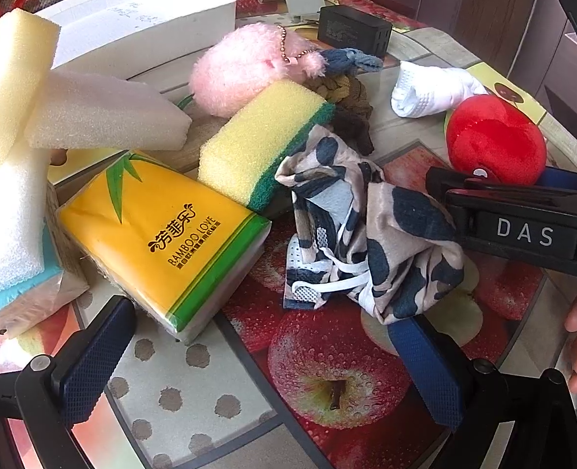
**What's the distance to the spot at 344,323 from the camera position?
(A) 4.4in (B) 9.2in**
(A)

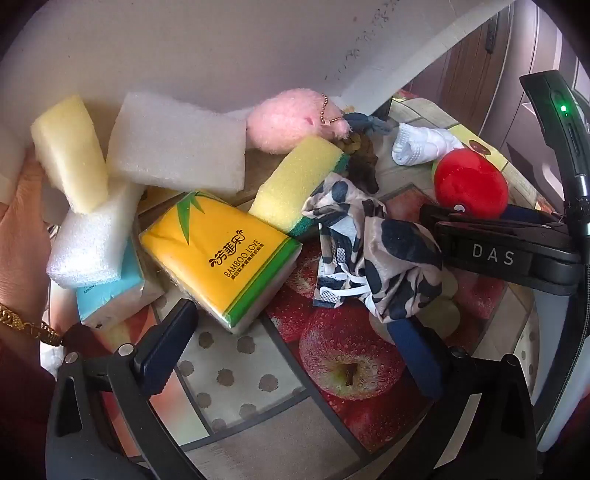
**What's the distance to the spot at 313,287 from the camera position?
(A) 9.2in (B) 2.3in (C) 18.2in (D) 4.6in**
(D)

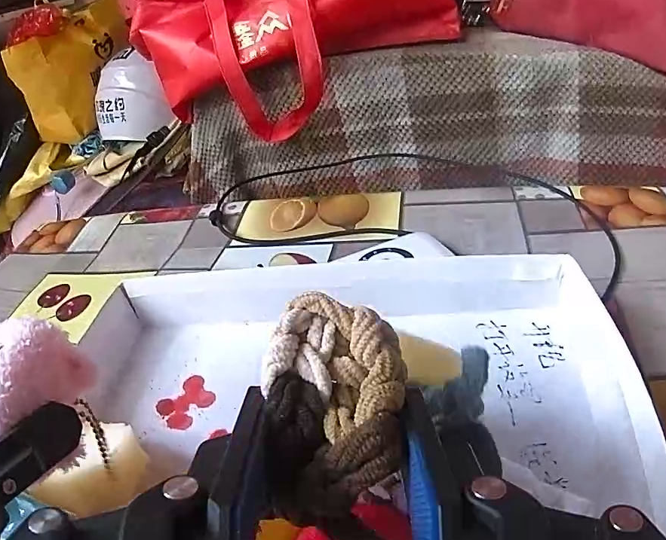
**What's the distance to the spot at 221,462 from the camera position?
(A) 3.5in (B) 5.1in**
(A)

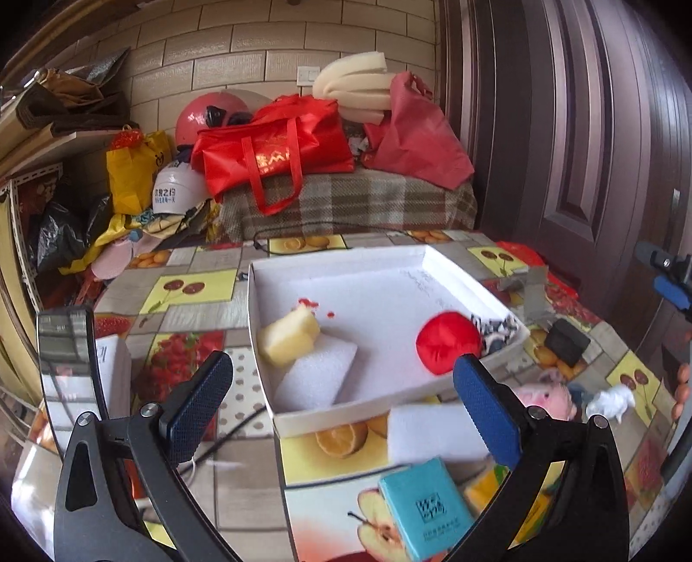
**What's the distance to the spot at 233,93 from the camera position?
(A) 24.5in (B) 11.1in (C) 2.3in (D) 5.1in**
(A)

